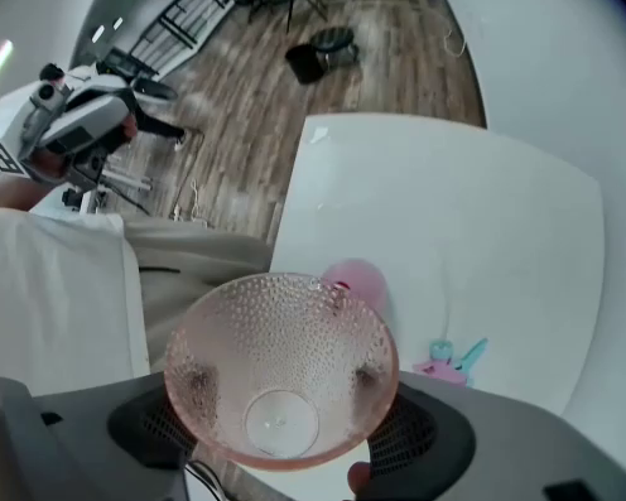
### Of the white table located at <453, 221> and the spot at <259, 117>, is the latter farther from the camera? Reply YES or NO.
YES

